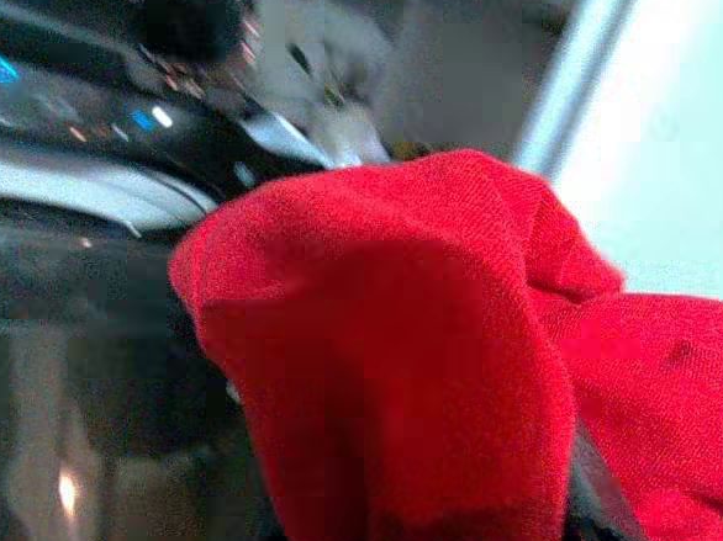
What's the distance from my viewpoint to the spot at pixel (492, 240) in cm? -> About 6 centimetres.
What's the distance from my viewpoint to the spot at pixel (275, 413) in cm? -> About 6 centimetres.
What's the distance from my viewpoint to the spot at pixel (478, 206) in cm? -> About 6 centimetres.
What's the distance from my viewpoint to the red cloth @ (437, 353) in cm? -> About 6 centimetres.
What's the distance from my viewpoint to the spot at pixel (665, 473) in cm? -> About 8 centimetres.
What's the distance from my viewpoint to the spot at pixel (262, 287) in cm? -> About 7 centimetres.
distance from camera to the spot at pixel (470, 207) in cm? -> About 6 centimetres.
Camera-to-spot at pixel (681, 381) range in cm? -> About 9 centimetres.
